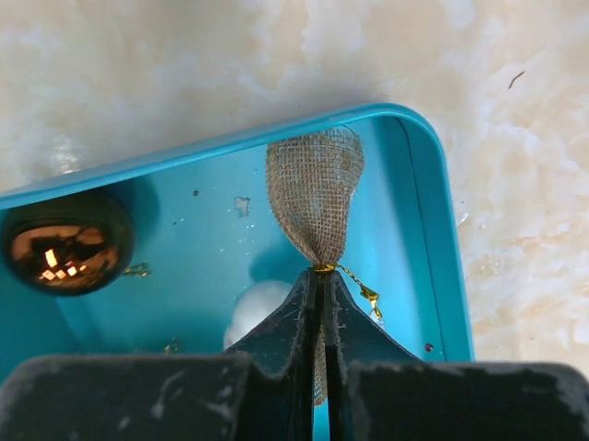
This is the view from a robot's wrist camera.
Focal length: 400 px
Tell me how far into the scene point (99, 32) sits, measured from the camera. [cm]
17.5
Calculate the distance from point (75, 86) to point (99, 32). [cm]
2.6
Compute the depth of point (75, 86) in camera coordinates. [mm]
182
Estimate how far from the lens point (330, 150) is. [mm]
132
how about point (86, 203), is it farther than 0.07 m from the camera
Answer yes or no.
yes
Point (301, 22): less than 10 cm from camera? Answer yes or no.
no
